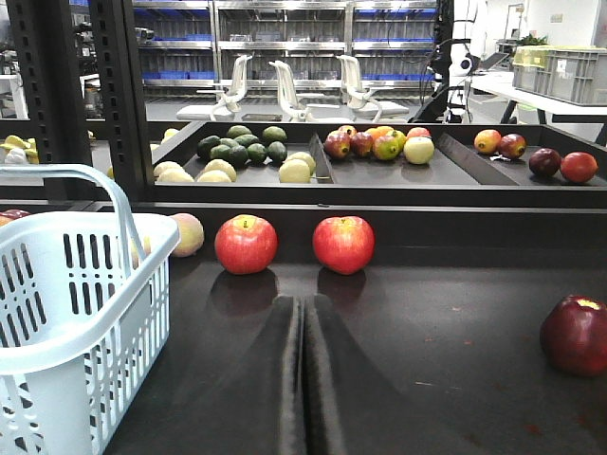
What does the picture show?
A dark table holds red apples and a white basket, with black bins of assorted fruit, white chairs and metal shelving behind it.
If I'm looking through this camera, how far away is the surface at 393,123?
I'd say 158.6 cm.
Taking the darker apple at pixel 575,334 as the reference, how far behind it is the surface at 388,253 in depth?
The surface at 388,253 is farther by 32.2 cm.
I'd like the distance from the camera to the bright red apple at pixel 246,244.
Approximately 69.9 cm.
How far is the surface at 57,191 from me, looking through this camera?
Approximately 87.1 cm.
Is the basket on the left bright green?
No, the basket on the left is white.
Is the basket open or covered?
Open at the top
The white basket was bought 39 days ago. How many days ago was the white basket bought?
The white basket was bought 39 days ago.
